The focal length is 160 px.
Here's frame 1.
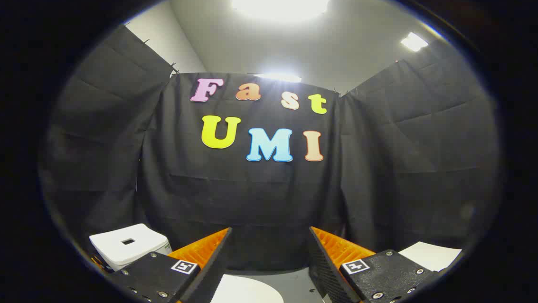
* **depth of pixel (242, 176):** 120 centimetres
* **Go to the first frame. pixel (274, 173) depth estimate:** 125 centimetres
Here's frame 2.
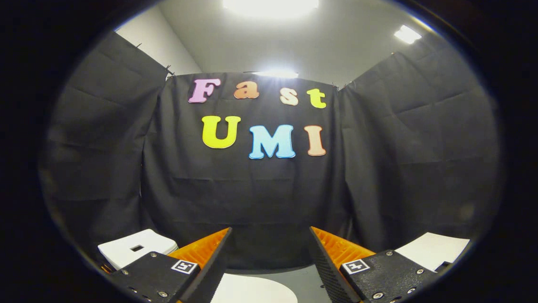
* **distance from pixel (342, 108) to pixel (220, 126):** 123 centimetres
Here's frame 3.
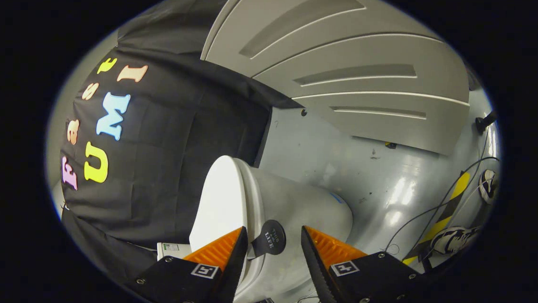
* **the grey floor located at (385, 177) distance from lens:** 40 centimetres
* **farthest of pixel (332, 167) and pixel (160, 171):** pixel (160, 171)
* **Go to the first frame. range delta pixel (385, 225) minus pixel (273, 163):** -61 centimetres
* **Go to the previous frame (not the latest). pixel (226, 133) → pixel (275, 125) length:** 43 centimetres
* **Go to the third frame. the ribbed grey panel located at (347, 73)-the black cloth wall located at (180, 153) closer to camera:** the ribbed grey panel
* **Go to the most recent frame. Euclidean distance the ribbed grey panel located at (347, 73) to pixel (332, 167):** 49 centimetres
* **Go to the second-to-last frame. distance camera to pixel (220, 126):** 129 centimetres
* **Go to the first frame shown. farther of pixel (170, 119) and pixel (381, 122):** pixel (170, 119)
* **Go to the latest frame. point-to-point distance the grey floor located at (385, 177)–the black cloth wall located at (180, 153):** 115 centimetres
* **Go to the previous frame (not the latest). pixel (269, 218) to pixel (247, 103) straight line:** 118 centimetres
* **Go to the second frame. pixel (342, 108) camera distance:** 146 centimetres
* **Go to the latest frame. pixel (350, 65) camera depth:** 15 centimetres
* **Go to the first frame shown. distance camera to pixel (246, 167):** 122 centimetres
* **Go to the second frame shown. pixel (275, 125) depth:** 138 centimetres
